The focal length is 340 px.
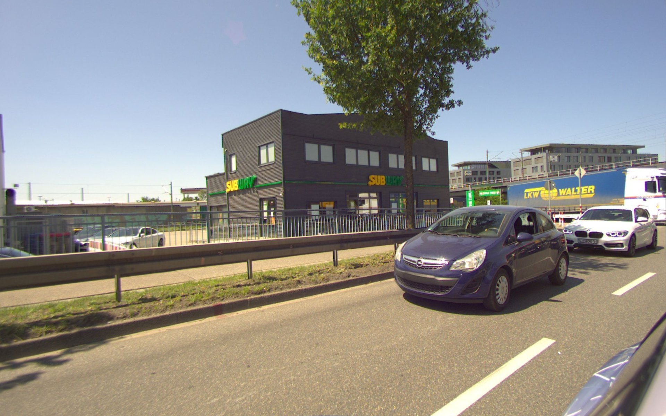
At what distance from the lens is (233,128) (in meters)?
23.1

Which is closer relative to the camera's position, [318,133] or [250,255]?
[250,255]

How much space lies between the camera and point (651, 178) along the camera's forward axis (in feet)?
76.7

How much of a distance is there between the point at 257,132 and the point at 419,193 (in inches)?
548

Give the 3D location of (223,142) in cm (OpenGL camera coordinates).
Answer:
(-745, 418, -2437)

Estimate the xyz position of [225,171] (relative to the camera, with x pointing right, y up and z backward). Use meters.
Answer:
(-7.21, 2.21, -24.10)

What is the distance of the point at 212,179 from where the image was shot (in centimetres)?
2585

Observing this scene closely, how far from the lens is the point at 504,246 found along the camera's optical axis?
4976mm

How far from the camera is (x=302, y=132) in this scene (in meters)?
20.0

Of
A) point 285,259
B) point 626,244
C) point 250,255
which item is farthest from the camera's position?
point 626,244

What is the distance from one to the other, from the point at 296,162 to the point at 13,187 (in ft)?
45.2

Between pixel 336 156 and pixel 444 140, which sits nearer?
pixel 336 156

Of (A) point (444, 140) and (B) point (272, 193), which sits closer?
(B) point (272, 193)

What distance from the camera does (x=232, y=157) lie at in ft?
77.9

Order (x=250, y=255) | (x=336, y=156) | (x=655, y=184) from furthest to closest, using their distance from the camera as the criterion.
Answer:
(x=655, y=184)
(x=336, y=156)
(x=250, y=255)

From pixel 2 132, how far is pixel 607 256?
24.5 meters

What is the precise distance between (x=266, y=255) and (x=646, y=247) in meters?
12.9

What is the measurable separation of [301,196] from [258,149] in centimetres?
405

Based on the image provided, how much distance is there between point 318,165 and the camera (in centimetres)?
2072

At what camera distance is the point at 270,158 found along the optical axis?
20181mm

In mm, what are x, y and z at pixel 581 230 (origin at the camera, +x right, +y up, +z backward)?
(7717, -788, -10510)

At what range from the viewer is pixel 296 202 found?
19.6 metres

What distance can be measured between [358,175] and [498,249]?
18.2m
